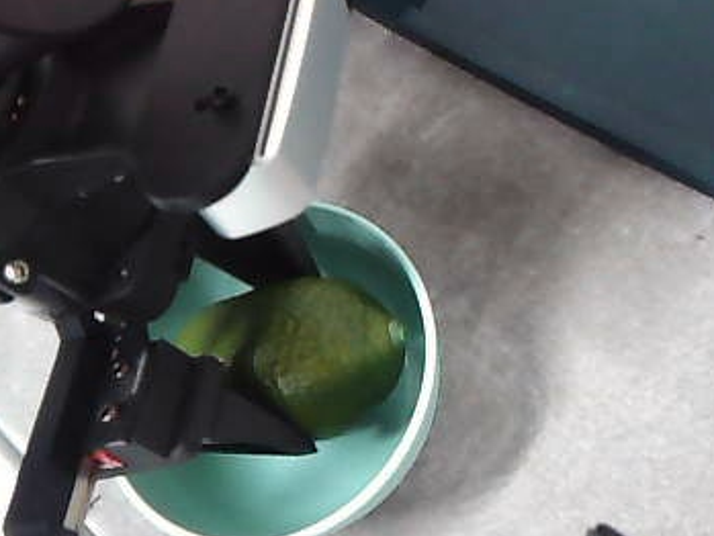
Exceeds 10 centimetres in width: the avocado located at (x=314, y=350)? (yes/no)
no
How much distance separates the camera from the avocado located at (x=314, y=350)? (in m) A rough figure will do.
0.28 metres
